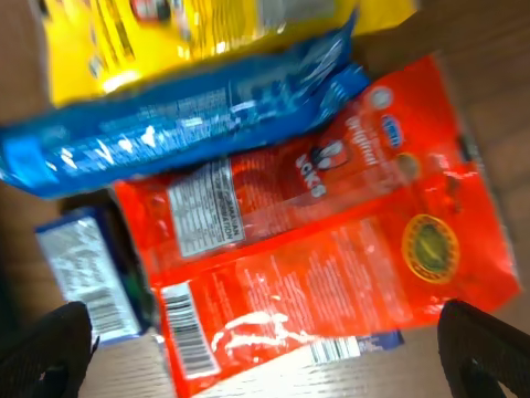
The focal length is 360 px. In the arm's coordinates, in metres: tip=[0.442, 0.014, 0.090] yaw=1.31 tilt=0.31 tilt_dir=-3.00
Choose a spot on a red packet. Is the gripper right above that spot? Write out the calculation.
Red packet: pixel (318, 254)
Going straight down, the gripper lands at: (275, 266)
Error right in the picture ≈ 0.017 m
Error up in the picture ≈ 0.005 m
Picture right, in the arm's axes = (cos(yaw), sin(yaw)) = (cos(1.31), sin(1.31)) = (0.258, 0.966)
Picture up, in the arm's axes = (-sin(yaw), cos(yaw)) = (-0.966, 0.258)
Move = error right * picture right + error up * picture up = 0.017 * (0.258, 0.966) + 0.005 * (-0.966, 0.258) = (0.000, 0.018) m
New position = tip + move = (0.442, 0.014) + (0.000, 0.018) = (0.442, 0.032) m
Length of the move = sqrt(0.000^2 + 0.018^2) = 0.018 m
Lined up (within 0.02 m)? 0.018 < 0.02, so yes
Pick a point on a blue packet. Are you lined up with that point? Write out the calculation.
Blue packet: pixel (175, 122)
Going straight down, the gripper lands at: (275, 266)
Error right in the picture ≈ -0.042 m
Error up in the picture ≈ 0.057 m
Picture right, in the arm's axes = (cos(yaw), sin(yaw)) = (cos(1.31), sin(1.31)) = (0.258, 0.966)
Picture up, in the arm's axes = (-sin(yaw), cos(yaw)) = (-0.966, 0.258)
Move = error right * picture right + error up * picture up = -0.042 * (0.258, 0.966) + 0.057 * (-0.966, 0.258) = (-0.066, -0.026) m
New position = tip + move = (0.442, 0.014) + (-0.066, -0.026) = (0.376, -0.012) m
Length of the move = sqrt((-0.066)^2 + (-0.026)^2) = 0.071 m
Lined up (within 0.02 m)? 0.071 >= 0.02, so no
